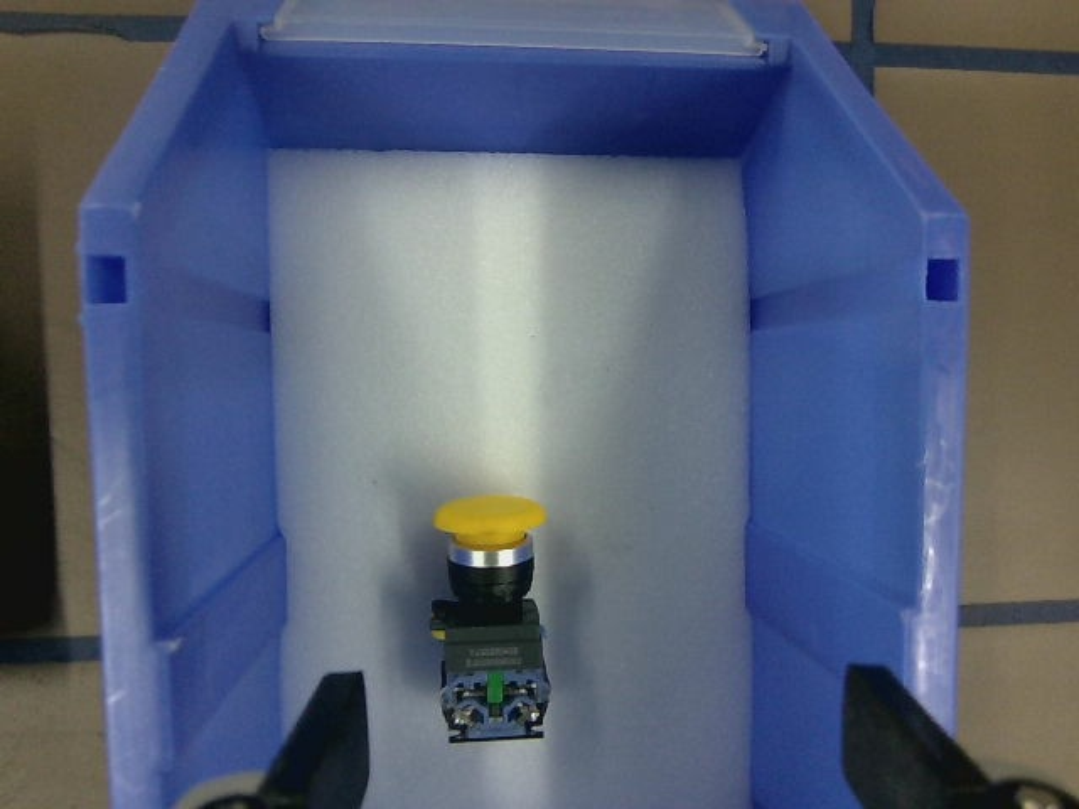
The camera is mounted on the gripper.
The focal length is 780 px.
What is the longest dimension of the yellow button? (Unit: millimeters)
35 mm
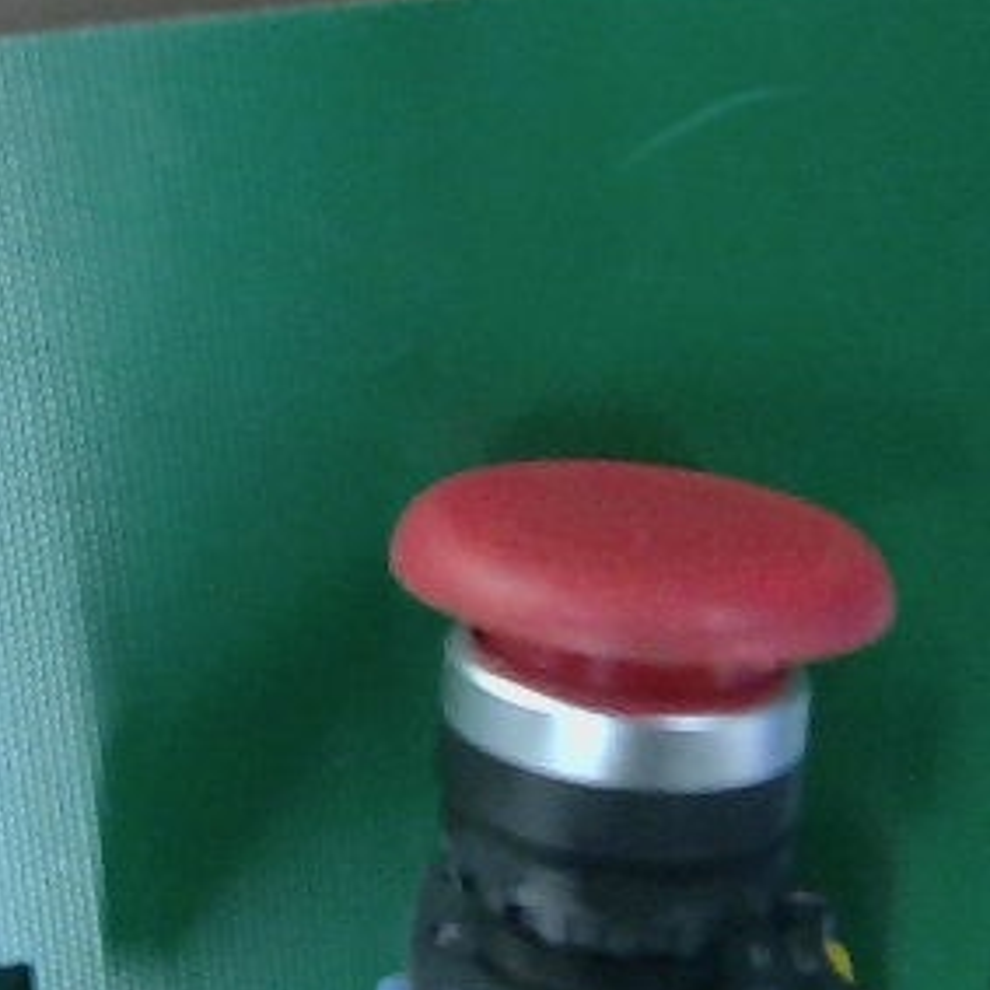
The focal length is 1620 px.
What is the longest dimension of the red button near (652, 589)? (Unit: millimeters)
40 mm
